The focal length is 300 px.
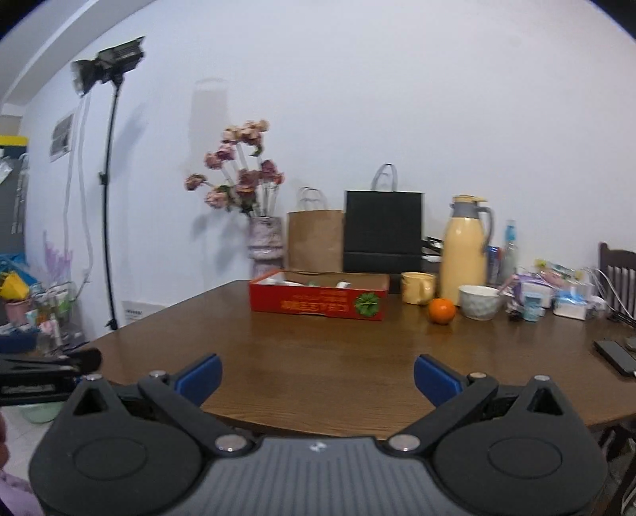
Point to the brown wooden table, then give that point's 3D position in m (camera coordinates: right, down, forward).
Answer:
(318,357), at (-0.003, 0.117, 0.477)

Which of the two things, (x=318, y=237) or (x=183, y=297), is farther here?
(x=183, y=297)

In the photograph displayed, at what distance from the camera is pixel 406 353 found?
19.22 inches

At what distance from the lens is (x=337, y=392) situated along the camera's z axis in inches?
14.63

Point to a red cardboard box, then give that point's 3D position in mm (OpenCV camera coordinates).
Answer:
(318, 303), at (-4, 39, 684)

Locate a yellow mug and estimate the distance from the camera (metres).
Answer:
[417,287], 0.790 metres

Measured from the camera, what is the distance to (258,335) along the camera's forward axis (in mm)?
570

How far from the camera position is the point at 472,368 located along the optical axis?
415 millimetres

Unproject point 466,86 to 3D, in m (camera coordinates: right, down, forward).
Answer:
(0.560, -0.764, 0.834)

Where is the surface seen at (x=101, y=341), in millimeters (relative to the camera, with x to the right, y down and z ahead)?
(-456, 114, 486)

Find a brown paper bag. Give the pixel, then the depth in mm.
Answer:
(316, 240), 1015 mm

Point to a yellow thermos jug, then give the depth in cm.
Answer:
[465, 247], 74.0 cm

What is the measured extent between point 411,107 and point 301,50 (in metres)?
0.525

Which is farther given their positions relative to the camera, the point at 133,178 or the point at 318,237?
the point at 133,178

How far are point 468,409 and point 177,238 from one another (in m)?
1.367

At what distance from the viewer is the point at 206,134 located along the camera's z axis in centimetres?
109.7

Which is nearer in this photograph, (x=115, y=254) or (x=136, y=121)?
(x=136, y=121)

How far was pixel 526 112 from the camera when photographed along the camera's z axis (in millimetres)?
790

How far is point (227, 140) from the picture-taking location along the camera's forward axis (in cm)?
84.9

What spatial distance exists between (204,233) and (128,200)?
1.792ft

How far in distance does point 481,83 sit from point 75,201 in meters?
2.292

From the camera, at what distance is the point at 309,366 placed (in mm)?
448

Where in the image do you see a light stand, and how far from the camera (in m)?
(105,206), 0.885 m
